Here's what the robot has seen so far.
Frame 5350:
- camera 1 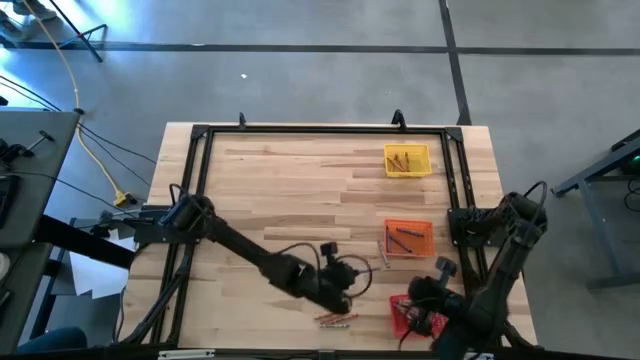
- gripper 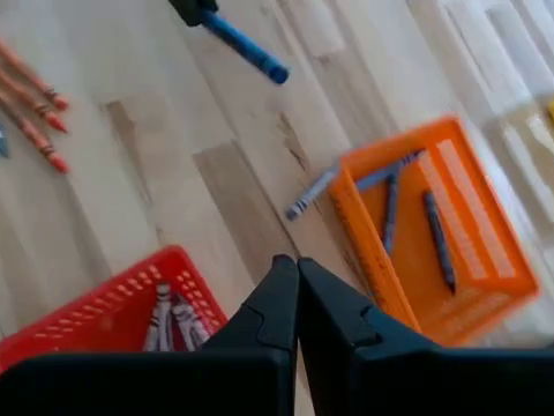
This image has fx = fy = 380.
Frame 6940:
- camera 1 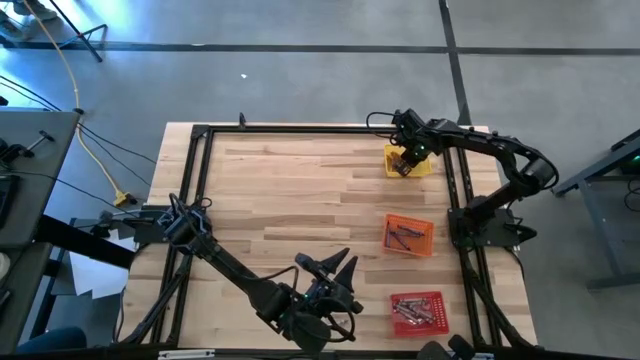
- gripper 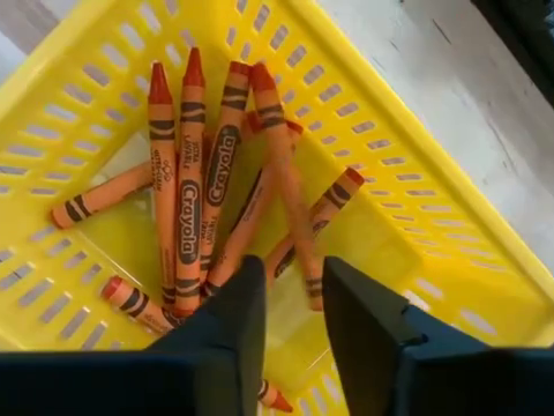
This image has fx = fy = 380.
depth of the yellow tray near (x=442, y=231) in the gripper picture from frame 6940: 13.0 centimetres
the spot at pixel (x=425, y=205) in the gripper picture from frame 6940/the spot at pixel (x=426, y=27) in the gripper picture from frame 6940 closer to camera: The spot at pixel (x=425, y=205) in the gripper picture from frame 6940
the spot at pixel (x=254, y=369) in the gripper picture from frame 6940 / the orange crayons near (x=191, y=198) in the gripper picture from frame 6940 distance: 6.9 centimetres
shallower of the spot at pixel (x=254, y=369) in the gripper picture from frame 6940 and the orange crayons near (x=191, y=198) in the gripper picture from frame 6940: The spot at pixel (x=254, y=369) in the gripper picture from frame 6940
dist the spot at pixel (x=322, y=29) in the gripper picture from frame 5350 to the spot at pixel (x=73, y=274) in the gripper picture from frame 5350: 29.5 centimetres
